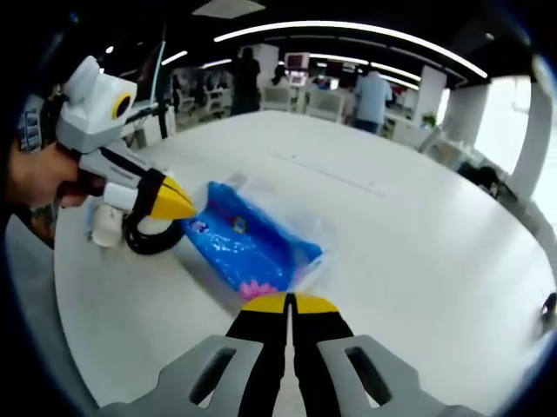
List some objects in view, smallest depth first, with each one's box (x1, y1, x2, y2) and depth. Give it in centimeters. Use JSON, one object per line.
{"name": "pink flower", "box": [239, 279, 278, 301], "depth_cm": 13.4}
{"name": "blue plastic bag", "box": [182, 182, 323, 300], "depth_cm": 15.9}
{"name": "black cable coil", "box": [123, 213, 184, 255], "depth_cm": 19.4}
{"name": "white chair", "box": [417, 126, 443, 154], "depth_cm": 132.6}
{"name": "white chair", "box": [305, 89, 345, 123], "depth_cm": 216.1}
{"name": "green potted plant", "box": [422, 112, 436, 129], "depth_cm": 220.4}
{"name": "computer monitor", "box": [325, 62, 347, 78], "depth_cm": 241.7}
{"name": "white chair", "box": [260, 86, 292, 112], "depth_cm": 246.2}
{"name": "computer monitor", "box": [285, 53, 310, 70], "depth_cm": 257.9}
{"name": "computer monitor", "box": [289, 70, 307, 87], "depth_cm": 281.2}
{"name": "white chair", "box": [205, 89, 224, 115], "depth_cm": 327.1}
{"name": "white chair", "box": [178, 90, 194, 114], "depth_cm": 343.4}

